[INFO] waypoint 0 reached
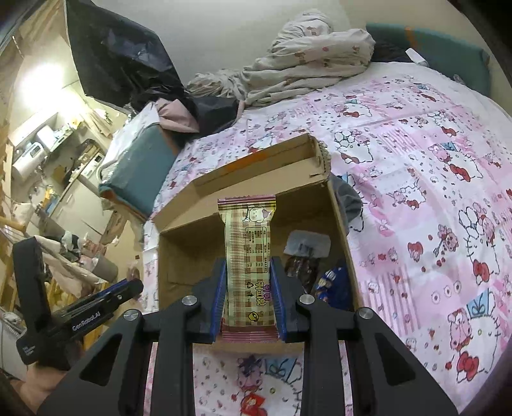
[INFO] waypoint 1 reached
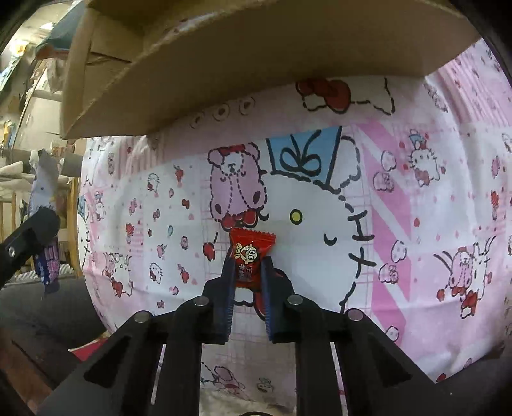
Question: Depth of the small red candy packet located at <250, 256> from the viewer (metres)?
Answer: It's about 0.118 m away.

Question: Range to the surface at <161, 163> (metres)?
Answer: The surface at <161, 163> sits about 0.164 m away.

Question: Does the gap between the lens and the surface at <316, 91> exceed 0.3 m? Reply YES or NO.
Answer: NO

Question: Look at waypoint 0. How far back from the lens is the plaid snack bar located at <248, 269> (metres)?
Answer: About 0.116 m from the camera.

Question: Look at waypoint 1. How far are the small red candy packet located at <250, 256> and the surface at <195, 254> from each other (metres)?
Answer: I get 0.050 m.

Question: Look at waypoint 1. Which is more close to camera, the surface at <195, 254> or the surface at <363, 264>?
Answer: The surface at <363, 264> is closer.

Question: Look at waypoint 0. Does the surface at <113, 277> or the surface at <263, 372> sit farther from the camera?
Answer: The surface at <113, 277> is more distant.

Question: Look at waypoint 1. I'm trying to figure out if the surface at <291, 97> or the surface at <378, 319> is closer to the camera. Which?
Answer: I'd say the surface at <378, 319>.

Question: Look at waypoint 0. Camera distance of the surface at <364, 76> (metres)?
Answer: About 0.618 m.

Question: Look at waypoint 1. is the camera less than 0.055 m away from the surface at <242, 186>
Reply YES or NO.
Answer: NO

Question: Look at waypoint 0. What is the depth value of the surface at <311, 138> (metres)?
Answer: Estimated at 0.339 m.

